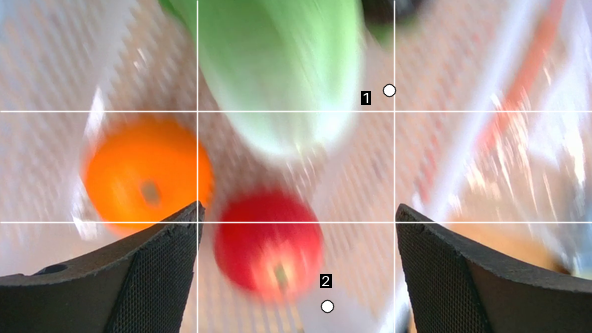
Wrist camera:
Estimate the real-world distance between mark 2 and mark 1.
9.2 in.
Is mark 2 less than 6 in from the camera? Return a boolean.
False
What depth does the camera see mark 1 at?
12.0 in.
